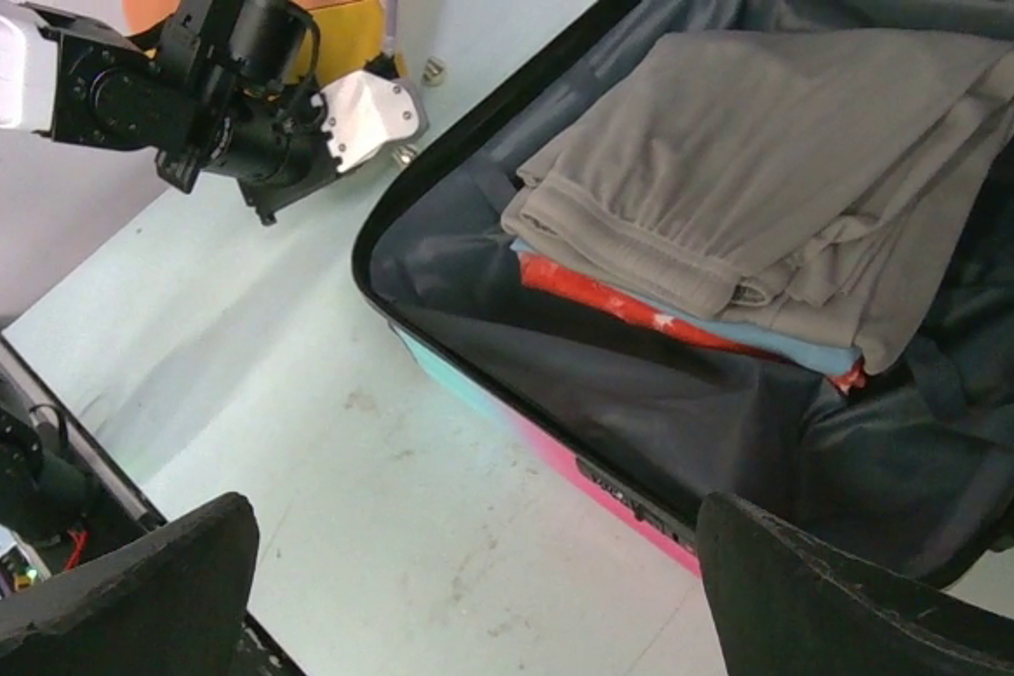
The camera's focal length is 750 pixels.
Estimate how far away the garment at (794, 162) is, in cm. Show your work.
Actual size ≈ 24.7 cm
Edge pixels: (596, 105), (967, 212)
Size in pixels = √((967 − 596)² + (212 − 105)²) = 386 px
Distance from the camera = focal length × actual size / size in pixels = 750 × 24.7 / 386 = 48.0 cm
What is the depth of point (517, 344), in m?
0.45
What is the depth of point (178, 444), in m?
0.61
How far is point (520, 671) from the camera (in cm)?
44.4
